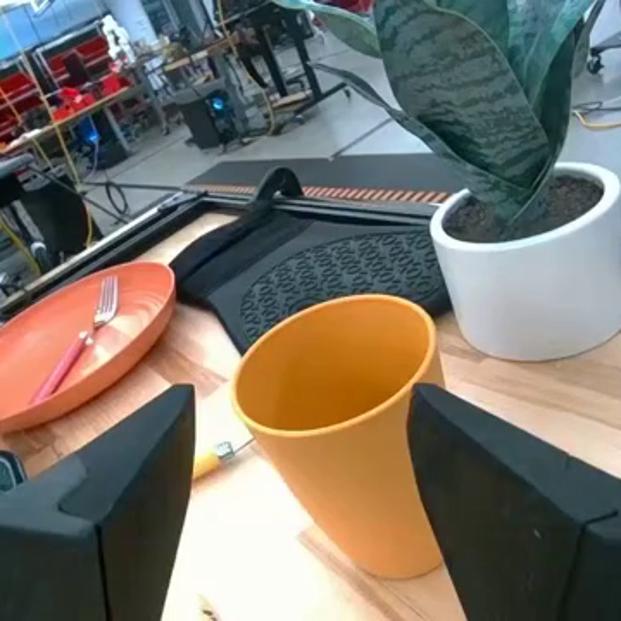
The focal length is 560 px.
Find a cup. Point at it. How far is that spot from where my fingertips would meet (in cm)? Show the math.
Where the fingertips would meet: at (301, 408), depth ≈ 10.9 cm
Cup: at (326, 376), depth ≈ 24.6 cm
Ahead = object depth - fingertip depth = 24.6 - 10.9 = 13.7 cm
Right of the fingertips ≈ 2.4 cm
Down from the fingertips ≈ 1.0 cm
Distance = sqrt(ahead^2 + right^2 + down^2) = sqrt(13.7^2 + 2.4^2 + 1.0^2) = 13.9 cm
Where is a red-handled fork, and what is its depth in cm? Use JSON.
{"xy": [109, 290], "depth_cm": 62.1}
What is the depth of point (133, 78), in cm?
389.7
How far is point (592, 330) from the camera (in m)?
0.293
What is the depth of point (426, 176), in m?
2.308
